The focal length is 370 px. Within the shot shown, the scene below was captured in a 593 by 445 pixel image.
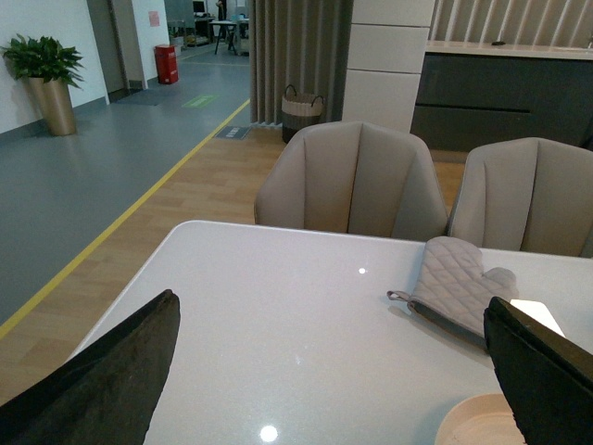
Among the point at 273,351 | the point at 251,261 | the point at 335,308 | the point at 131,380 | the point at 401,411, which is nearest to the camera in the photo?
the point at 131,380

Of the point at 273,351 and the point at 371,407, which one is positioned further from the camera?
the point at 273,351

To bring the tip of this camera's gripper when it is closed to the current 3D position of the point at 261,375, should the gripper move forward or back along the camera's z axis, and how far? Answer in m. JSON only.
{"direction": "forward", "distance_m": 0.382}

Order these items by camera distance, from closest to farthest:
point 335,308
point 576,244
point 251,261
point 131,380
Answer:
point 131,380
point 335,308
point 251,261
point 576,244

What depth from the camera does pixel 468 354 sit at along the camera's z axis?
0.52 metres

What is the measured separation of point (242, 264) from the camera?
2.296 feet

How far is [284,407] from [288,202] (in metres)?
0.54

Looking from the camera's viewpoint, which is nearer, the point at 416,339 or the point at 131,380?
the point at 131,380

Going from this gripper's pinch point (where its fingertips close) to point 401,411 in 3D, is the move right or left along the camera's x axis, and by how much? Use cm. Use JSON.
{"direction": "right", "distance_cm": 11.8}

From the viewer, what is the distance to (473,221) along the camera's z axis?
32.97 inches

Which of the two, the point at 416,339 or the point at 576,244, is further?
the point at 576,244

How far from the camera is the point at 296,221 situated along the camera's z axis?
0.94 metres

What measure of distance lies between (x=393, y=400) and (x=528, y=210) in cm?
65.1

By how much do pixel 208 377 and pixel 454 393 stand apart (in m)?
0.32

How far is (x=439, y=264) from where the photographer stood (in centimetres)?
66.0

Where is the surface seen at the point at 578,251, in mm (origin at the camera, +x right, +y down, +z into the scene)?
(672, 58, 871)

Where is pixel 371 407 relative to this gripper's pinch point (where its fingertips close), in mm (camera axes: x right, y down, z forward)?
(82, 197, 345)

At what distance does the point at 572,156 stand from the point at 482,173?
0.19 meters

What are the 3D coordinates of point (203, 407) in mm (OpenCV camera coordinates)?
(-112, 217, 443)

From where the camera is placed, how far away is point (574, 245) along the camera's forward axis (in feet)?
2.85

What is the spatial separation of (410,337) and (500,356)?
486mm

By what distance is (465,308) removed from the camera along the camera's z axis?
554mm

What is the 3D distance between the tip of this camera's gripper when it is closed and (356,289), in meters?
0.55

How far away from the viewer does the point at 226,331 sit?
0.55 meters

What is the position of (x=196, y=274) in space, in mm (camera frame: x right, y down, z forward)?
(-179, 86, 669)

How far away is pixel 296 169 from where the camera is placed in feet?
2.90

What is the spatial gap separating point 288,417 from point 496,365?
393mm
